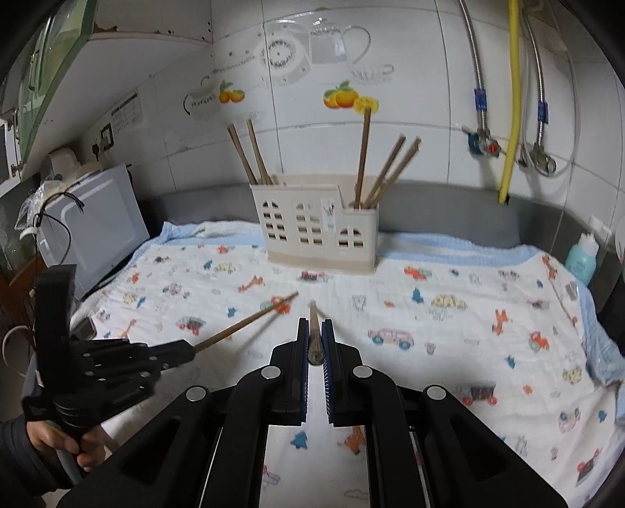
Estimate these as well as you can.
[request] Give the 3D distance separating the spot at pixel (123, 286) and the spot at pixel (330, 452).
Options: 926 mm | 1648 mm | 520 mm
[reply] 520 mm
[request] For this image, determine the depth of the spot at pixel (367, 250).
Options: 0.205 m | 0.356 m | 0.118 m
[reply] 0.356 m
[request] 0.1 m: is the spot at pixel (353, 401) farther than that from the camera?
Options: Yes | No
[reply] No
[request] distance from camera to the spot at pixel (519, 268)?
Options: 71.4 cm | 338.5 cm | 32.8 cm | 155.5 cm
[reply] 32.8 cm
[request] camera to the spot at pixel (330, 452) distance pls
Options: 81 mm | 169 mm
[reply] 169 mm
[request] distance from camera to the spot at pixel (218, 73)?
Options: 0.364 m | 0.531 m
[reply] 0.364 m
